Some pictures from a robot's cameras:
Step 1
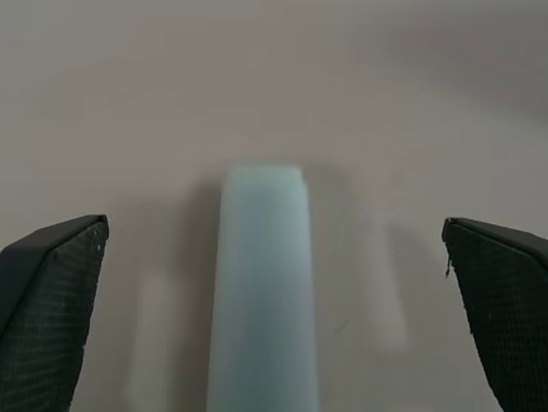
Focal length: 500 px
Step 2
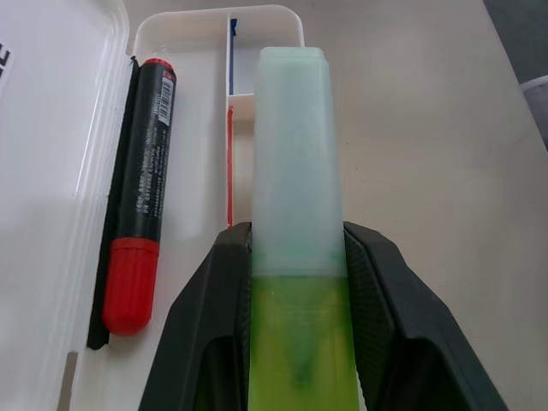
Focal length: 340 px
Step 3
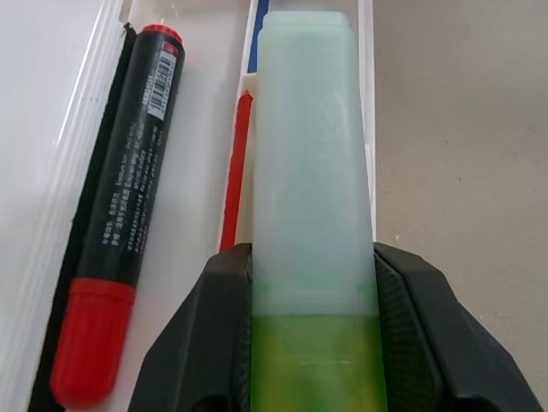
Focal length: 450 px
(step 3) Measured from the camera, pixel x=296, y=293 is 9cm away.
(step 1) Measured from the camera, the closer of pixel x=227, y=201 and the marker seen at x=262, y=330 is the marker seen at x=262, y=330.
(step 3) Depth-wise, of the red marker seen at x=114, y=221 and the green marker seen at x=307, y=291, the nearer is the green marker.
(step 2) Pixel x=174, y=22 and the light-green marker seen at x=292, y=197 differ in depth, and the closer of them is the light-green marker seen at x=292, y=197.
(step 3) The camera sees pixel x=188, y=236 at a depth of 14cm.
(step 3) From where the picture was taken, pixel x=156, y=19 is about 18cm away.
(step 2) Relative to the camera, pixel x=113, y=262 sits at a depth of 13cm.
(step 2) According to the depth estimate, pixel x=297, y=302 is 8cm from the camera.
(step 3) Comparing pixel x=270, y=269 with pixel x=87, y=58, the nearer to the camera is pixel x=270, y=269.
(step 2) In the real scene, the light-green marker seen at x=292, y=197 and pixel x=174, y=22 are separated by 15cm, point to point.
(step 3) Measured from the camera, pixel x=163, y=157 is 16cm away.
